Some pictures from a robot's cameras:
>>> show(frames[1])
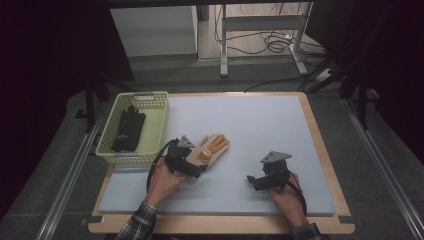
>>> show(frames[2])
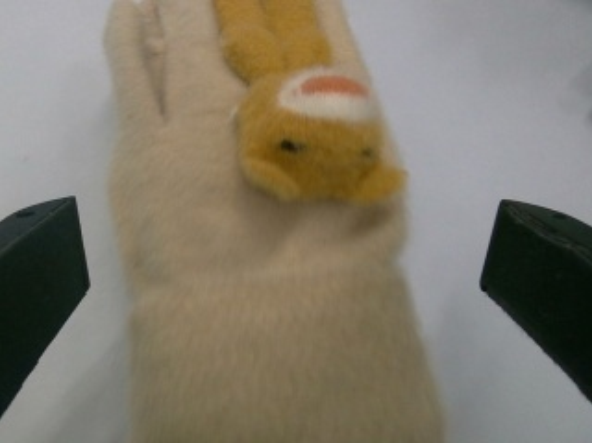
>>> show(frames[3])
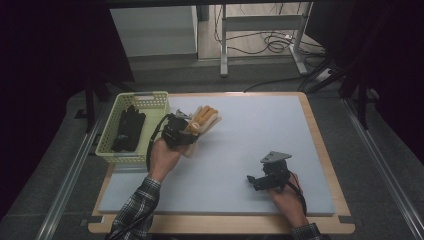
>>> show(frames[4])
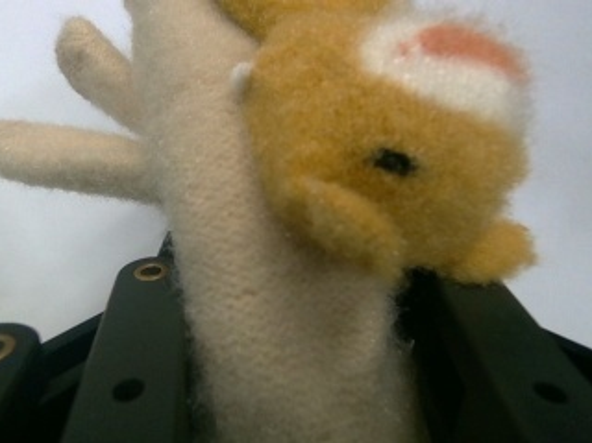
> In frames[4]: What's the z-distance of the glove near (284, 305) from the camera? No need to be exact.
About 7 centimetres.
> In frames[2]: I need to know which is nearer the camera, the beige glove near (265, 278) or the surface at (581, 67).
The beige glove near (265, 278).
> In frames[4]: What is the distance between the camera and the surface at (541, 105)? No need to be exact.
About 26 centimetres.
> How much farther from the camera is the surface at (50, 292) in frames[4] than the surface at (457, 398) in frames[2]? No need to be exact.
5 centimetres.
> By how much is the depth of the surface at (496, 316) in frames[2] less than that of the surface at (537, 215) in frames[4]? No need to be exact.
8 centimetres.
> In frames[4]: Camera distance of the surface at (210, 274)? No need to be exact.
About 7 centimetres.
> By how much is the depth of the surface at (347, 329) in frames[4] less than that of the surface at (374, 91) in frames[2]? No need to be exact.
12 centimetres.
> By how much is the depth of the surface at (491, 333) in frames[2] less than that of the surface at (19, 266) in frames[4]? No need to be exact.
4 centimetres.
